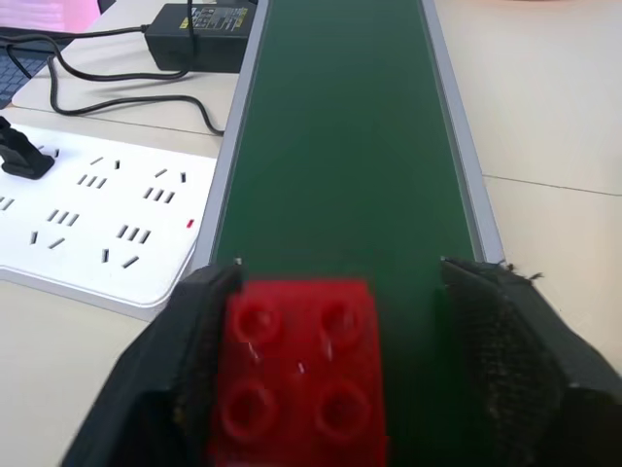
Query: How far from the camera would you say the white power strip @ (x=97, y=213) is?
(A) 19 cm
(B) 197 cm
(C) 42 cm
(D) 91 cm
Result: A
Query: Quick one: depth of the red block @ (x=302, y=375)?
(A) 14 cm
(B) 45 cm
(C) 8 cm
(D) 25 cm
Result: C
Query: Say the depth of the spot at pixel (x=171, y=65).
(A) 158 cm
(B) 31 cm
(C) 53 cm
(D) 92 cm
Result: B
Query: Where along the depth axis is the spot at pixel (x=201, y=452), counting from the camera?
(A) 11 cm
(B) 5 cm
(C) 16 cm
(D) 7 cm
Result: D
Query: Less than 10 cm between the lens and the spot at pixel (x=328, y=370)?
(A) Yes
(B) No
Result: A
